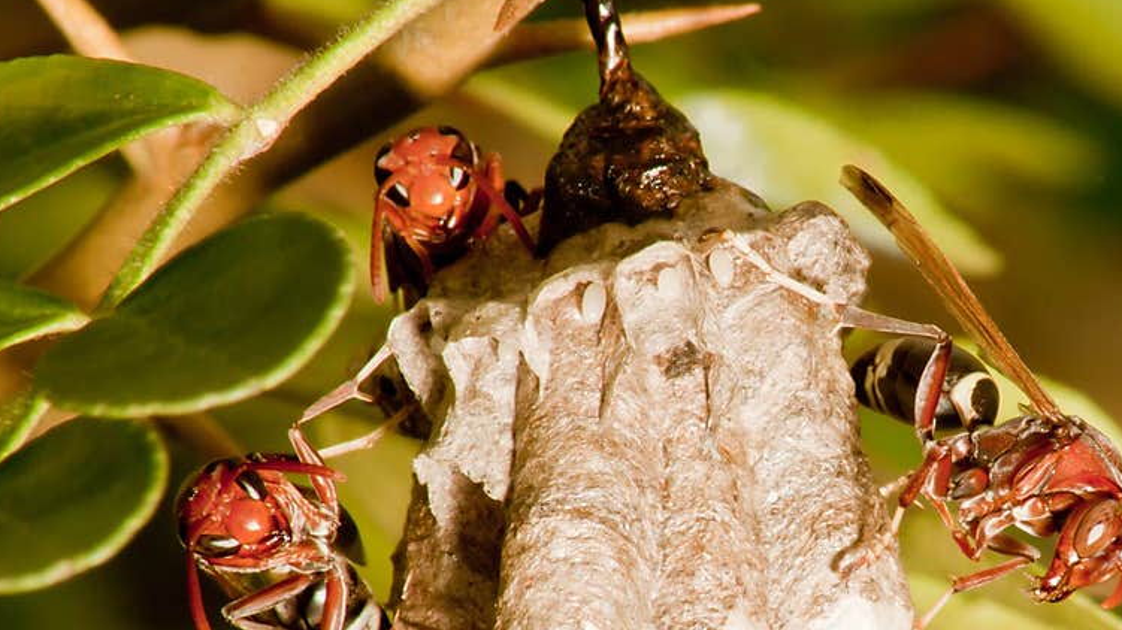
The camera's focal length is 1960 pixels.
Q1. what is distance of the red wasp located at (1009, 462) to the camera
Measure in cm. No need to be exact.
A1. 7 centimetres, roughly.

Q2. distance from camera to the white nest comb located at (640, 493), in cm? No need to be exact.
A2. I'd say 6 centimetres.

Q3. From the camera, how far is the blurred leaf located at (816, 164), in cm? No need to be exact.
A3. Looks like 8 centimetres.

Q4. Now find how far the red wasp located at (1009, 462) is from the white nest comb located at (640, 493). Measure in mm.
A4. 17 millimetres or so.

